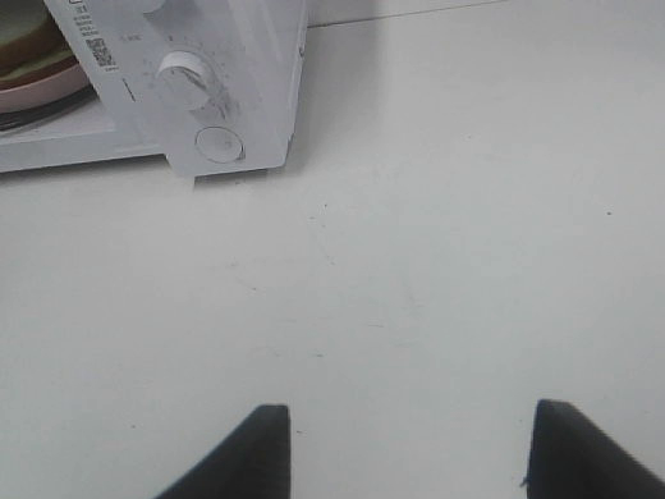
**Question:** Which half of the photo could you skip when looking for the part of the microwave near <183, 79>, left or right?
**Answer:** Right

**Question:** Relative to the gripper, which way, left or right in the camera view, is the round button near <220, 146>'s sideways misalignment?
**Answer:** Left

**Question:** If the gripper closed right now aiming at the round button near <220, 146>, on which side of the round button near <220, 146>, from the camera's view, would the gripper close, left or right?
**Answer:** Right

